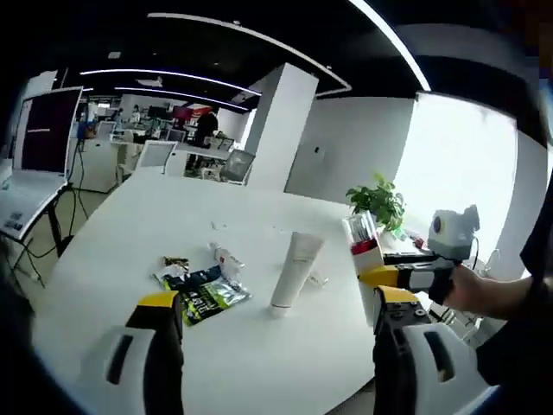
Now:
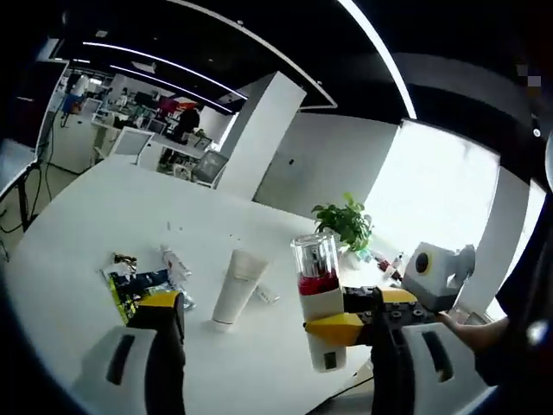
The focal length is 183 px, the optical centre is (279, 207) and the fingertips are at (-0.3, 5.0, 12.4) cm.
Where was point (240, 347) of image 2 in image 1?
[299, 329]
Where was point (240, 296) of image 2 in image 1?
[299, 277]
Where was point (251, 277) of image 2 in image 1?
[309, 257]
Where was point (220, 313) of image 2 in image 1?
[279, 297]
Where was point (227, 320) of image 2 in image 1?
[285, 303]
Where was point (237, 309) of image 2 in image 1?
[295, 292]
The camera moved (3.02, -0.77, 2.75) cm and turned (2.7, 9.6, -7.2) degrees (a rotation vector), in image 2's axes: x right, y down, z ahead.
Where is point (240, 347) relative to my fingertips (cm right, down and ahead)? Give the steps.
Same point in image 1: (299, 329)
Lens distortion: too large to triangulate
Depth ≈ 25.6 cm
Right of the camera ≈ -7.2 cm
Down from the camera ≈ 25.8 cm
Offset = (right, down, depth) - fingertips = (-7.2, 25.8, 25.6) - (-0.3, 5.0, 12.4) = (-6.9, 20.8, 13.2) cm
Is that point where the fingertips would close? no
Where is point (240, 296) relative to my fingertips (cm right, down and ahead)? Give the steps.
Same point in image 1: (299, 277)
Lens distortion: too large to triangulate
Depth ≈ 25.3 cm
Right of the camera ≈ -6.0 cm
Down from the camera ≈ 13.6 cm
Offset = (right, down, depth) - fingertips = (-6.0, 13.6, 25.3) - (-0.3, 5.0, 12.4) = (-5.7, 8.6, 12.9) cm
Is that point where the fingertips would close? no
